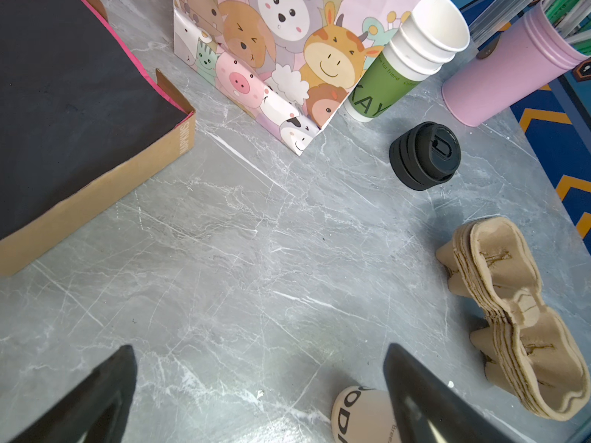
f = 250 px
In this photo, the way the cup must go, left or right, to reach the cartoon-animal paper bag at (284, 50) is left.
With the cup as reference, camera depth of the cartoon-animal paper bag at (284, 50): closer.
